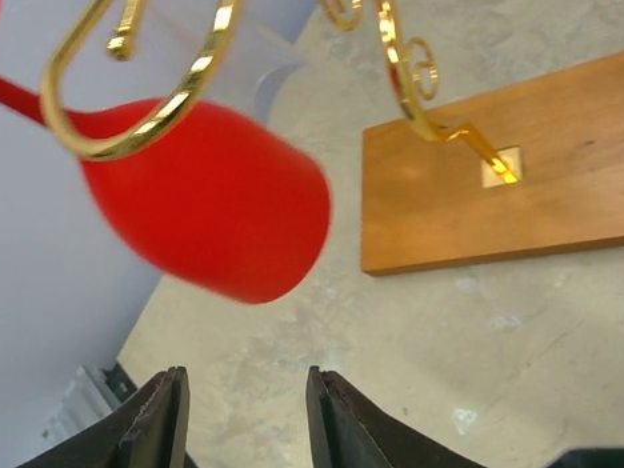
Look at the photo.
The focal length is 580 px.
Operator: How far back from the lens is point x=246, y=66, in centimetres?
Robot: Its depth is about 57.3 cm.
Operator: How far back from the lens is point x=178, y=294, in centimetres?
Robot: Its depth is about 57.0 cm.
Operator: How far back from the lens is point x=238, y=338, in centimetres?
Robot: Its depth is about 50.7 cm.
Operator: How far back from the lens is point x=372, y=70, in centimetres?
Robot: Its depth is about 50.7 cm.
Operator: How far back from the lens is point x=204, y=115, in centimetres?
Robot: Its depth is about 21.6 cm.
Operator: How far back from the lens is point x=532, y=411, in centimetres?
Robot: Its depth is about 35.8 cm.
